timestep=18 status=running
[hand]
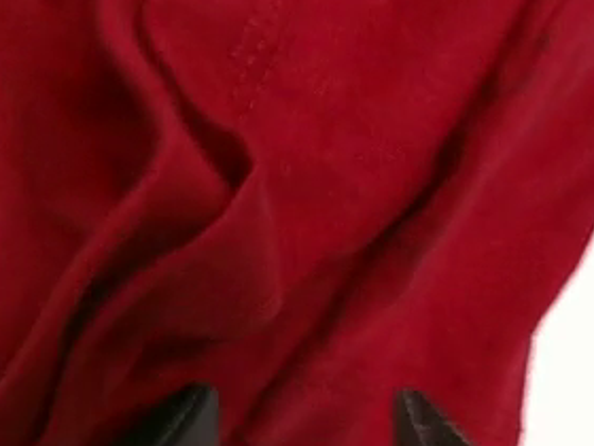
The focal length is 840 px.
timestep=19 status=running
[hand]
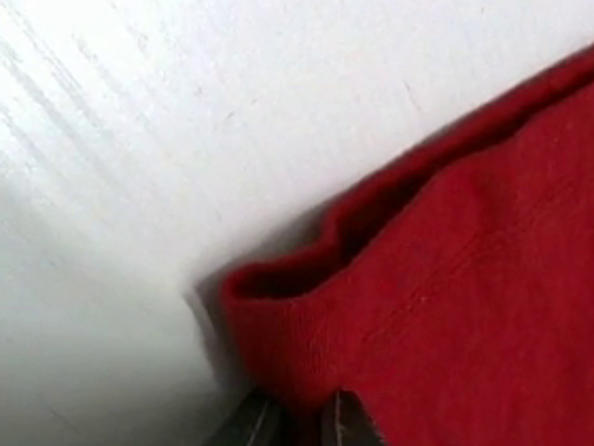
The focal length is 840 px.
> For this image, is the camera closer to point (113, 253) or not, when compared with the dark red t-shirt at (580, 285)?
yes
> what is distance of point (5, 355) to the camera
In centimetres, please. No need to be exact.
11
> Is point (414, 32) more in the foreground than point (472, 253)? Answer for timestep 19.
yes
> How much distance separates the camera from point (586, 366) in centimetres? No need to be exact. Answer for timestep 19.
23
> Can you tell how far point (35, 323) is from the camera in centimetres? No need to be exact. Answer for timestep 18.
14
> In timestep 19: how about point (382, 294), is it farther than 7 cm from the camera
yes
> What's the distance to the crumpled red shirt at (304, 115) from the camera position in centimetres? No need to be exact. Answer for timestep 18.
15
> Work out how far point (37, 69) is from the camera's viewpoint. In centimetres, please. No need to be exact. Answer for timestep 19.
10
